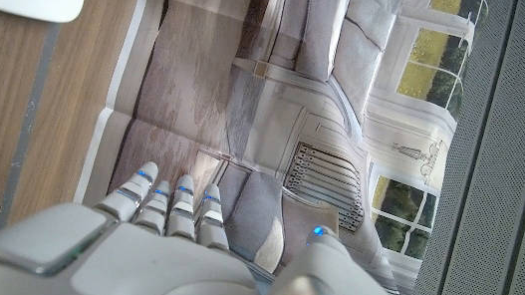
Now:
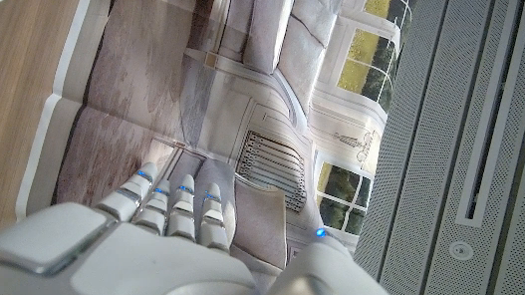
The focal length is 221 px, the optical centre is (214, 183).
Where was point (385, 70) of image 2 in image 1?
[455, 72]
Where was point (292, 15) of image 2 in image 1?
[346, 18]
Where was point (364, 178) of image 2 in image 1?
[429, 195]
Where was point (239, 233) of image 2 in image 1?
[287, 253]
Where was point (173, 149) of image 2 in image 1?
[219, 162]
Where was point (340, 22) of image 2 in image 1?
[400, 22]
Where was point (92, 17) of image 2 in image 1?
[143, 32]
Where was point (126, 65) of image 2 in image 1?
[174, 77]
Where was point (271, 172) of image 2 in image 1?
[323, 187]
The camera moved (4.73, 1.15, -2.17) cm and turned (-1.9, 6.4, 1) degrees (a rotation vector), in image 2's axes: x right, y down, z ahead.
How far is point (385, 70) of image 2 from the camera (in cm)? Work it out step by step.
Match in image 1: (455, 72)
Lens distortion: small, but non-square pixels can throw off triangulation
Estimated depth ≈ 61.5 cm
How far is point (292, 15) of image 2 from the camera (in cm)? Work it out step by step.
Match in image 1: (346, 18)
Lens distortion: small, but non-square pixels can throw off triangulation
Estimated depth ≈ 55.0 cm
